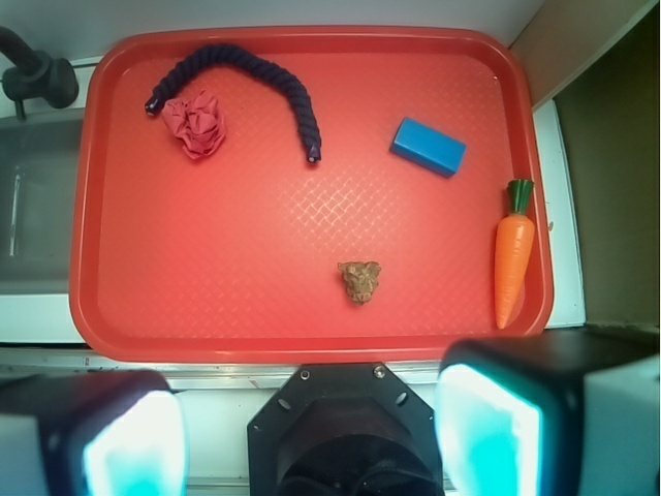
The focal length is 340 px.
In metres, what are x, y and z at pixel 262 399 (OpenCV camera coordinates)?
(-0.044, 0.124, 0.287)

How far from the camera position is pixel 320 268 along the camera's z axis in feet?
0.98

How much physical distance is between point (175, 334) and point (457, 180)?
0.28 meters

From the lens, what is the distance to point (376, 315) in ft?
0.96

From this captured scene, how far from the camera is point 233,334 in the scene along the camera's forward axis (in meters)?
0.29

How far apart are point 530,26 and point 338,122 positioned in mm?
201

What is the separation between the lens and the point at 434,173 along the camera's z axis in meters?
0.31

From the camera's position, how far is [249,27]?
309 mm

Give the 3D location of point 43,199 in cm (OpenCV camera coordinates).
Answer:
(-25.3, -5.0, 30.2)

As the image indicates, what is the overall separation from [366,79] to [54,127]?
0.30 meters

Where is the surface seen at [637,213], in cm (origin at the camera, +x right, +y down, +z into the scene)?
(25.1, -3.1, 24.0)

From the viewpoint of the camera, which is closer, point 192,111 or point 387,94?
point 192,111

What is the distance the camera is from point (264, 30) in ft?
1.01

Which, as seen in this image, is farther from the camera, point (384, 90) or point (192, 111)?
point (384, 90)

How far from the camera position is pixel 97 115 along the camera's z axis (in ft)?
0.98

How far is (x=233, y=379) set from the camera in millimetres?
288

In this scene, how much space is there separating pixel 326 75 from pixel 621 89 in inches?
9.72

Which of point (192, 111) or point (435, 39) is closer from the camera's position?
point (192, 111)

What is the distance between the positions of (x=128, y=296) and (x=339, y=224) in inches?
7.69

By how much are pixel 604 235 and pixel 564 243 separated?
3.5cm

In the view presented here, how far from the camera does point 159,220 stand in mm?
300
